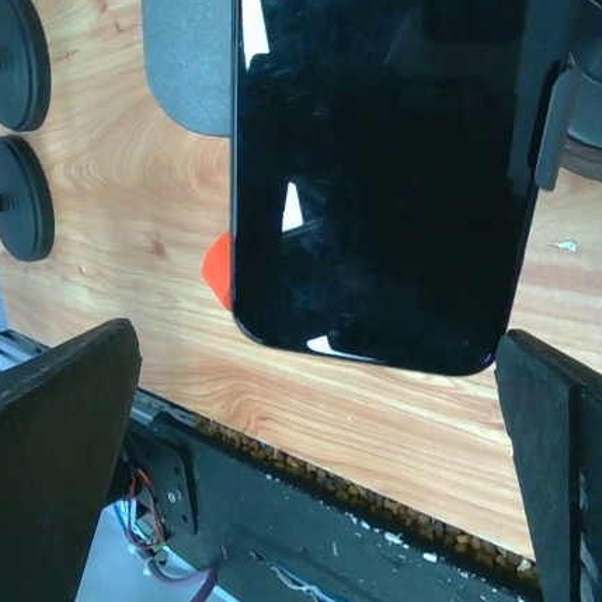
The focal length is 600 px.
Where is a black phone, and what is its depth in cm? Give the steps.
Location: (404, 25)
Endpoints: (233, 147), (540, 152)
Span in the image = √((540 - 233)² + (152 - 147)²) = 307 px
Actual span ≈ 6.3 cm
Distance = focal length × actual span / span in the image = 600 × 6.3 / 307 = 12.3 cm
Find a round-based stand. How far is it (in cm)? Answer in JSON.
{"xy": [9, 30], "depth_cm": 44.3}
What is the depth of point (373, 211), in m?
0.128
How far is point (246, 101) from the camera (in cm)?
12.5
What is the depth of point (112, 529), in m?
0.560
